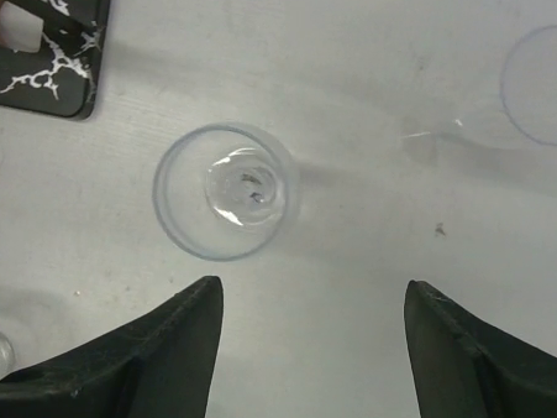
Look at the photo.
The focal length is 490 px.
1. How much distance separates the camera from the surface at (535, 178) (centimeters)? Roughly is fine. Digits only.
41
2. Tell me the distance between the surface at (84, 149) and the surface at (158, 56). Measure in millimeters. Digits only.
99
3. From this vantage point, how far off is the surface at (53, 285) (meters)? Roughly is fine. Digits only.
0.43
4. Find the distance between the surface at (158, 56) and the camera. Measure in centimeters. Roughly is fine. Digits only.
41
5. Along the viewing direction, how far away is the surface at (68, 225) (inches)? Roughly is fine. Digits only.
17
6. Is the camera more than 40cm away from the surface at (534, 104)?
No.
